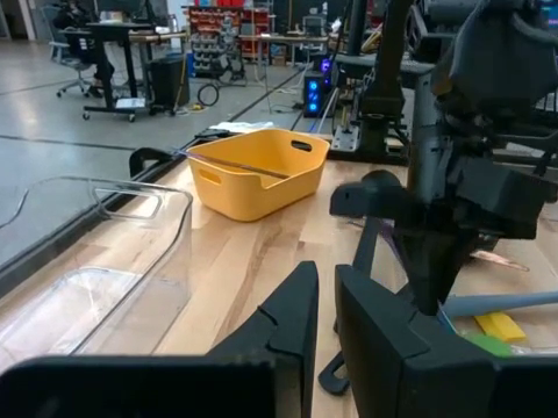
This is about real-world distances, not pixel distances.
How far from the point at <395, 222> is the point at <190, 282>?
approximately 23.8 cm

Which has the larger depth value, the point at <479, 261> or the point at <80, 305>?
the point at <479, 261>

Estimate the extra distance from the camera to the point at <444, 174> compared with the point at <362, 381>.
approximately 19.9 cm

Identify whichever of the point at <395, 222> and the point at <324, 21> lies farther from the camera.
the point at <324, 21>

What's the spatial distance between the point at <324, 21> and the point at <362, 381>?
approximately 470.9 cm

please estimate depth for the point at <190, 282>
approximately 41.7 cm

